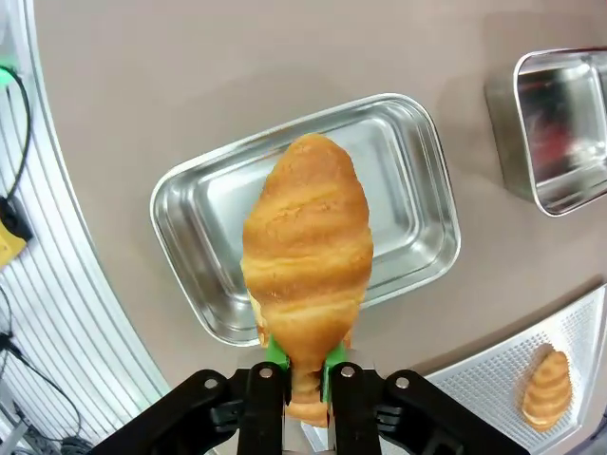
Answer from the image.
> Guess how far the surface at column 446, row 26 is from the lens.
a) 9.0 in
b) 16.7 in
a
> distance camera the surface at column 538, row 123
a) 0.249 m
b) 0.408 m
a
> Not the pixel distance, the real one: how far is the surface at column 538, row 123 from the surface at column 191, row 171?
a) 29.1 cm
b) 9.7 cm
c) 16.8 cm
a
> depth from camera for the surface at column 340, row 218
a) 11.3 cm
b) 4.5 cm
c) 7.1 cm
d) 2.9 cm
a
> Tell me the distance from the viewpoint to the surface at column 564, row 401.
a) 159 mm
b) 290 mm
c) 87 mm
b
